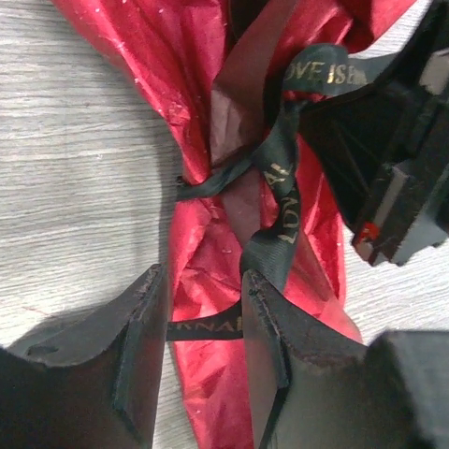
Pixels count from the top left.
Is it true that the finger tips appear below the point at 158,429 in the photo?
no
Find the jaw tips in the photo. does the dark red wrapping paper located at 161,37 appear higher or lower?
higher
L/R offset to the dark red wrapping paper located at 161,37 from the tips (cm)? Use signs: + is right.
-1.9
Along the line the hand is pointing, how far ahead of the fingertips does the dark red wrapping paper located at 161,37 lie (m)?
0.102
